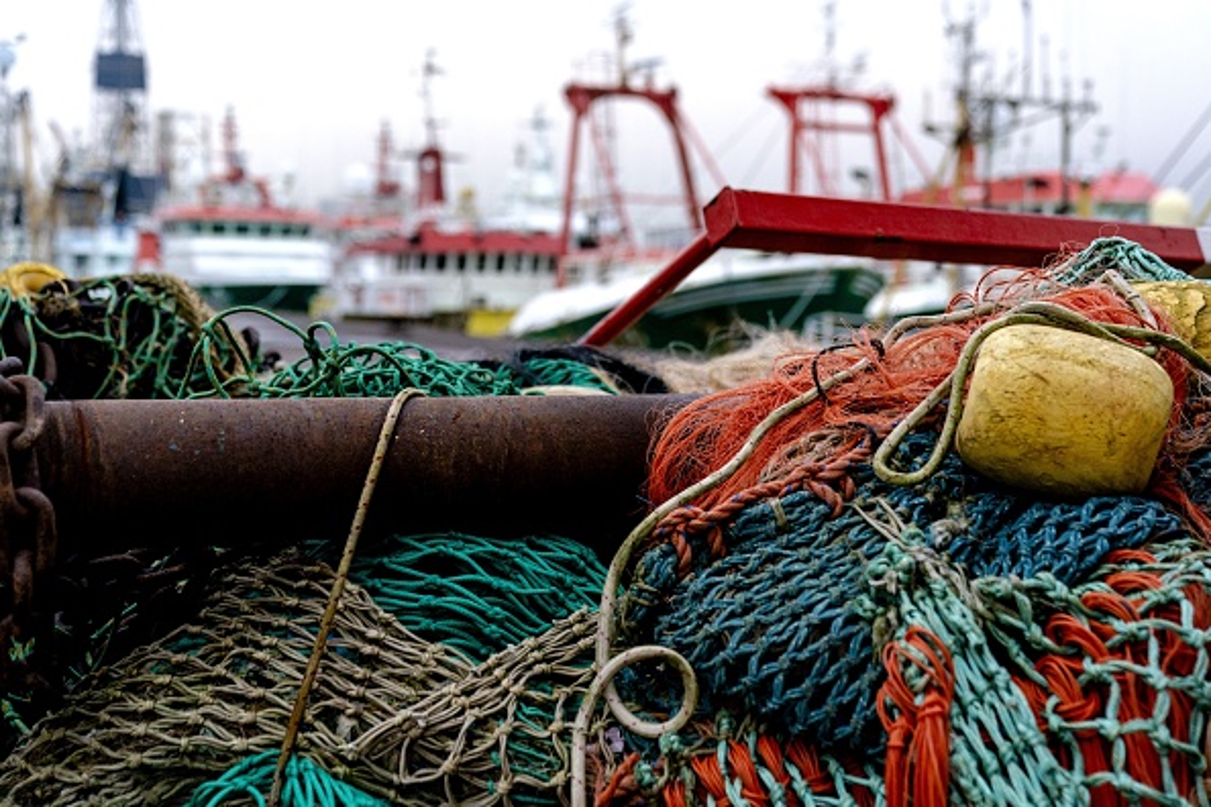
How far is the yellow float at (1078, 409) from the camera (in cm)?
158.3
